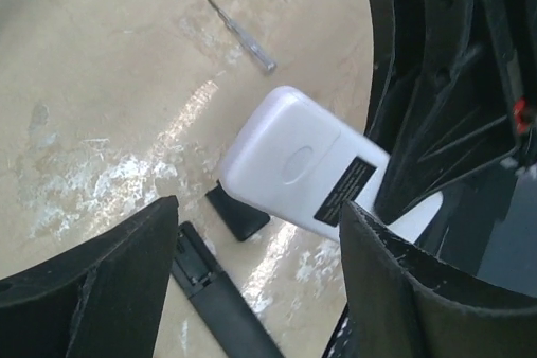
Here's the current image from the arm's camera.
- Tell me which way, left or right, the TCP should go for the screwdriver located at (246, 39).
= left
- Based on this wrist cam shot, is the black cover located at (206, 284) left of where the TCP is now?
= yes
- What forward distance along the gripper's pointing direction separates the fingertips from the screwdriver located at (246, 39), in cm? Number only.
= 29
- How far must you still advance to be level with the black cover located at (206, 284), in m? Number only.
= 0.06
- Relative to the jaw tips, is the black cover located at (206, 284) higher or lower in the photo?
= lower
